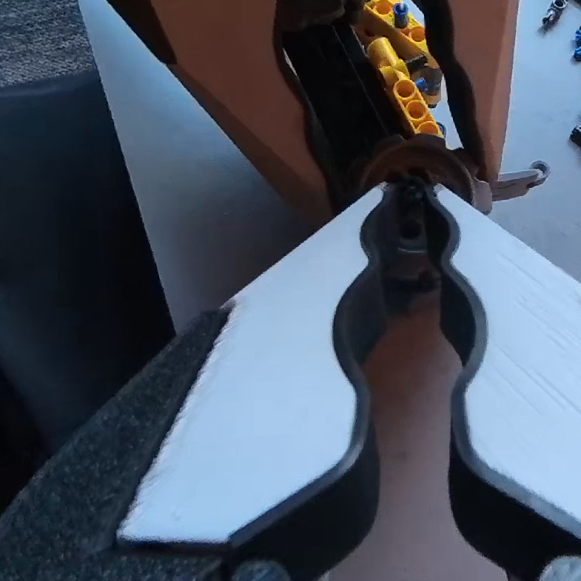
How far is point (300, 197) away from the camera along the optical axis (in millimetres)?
153

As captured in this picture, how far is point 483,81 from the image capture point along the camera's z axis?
5.27 inches

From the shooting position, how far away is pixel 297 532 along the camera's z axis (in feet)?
0.228

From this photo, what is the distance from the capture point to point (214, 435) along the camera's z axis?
79 mm

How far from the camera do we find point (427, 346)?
23.1 centimetres

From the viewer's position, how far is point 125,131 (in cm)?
26.5

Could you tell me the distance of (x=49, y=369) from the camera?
0.324 metres
